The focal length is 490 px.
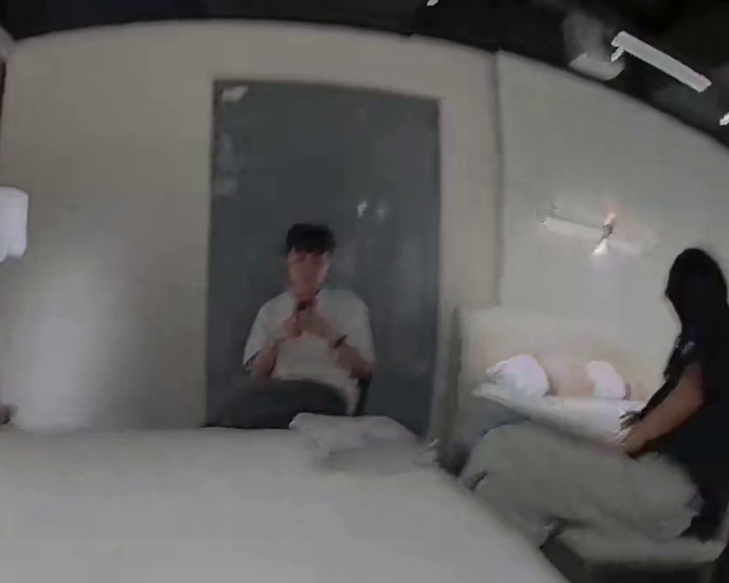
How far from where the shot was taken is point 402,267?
10.194 ft

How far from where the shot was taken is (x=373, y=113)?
3106mm

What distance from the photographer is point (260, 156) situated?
2922mm

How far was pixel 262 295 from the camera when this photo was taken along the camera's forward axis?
2880 millimetres

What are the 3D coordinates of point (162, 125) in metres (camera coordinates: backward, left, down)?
(-2.776, 1.151, -1.081)

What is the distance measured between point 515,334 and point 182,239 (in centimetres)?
208.8

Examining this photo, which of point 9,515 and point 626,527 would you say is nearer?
point 9,515

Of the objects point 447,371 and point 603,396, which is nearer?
point 603,396

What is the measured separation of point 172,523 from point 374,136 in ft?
9.237

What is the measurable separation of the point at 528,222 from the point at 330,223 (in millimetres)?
1364

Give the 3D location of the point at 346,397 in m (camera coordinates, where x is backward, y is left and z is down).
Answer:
(-1.822, 0.064, 0.397)

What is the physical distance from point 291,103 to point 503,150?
1423mm

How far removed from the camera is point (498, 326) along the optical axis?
9.943ft

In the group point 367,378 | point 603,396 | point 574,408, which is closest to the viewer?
point 367,378

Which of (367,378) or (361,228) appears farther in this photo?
(361,228)

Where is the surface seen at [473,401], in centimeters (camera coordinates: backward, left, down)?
(-281.9, -65.5, 60.8)

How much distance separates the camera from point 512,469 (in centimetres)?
106.3

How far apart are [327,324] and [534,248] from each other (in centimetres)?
204.9

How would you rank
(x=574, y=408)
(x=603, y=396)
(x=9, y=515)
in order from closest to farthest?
(x=9, y=515) < (x=574, y=408) < (x=603, y=396)

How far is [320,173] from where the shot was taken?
118.39 inches

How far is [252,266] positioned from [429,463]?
2.030 meters

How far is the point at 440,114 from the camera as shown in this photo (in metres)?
3.218

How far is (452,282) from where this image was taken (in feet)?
10.439
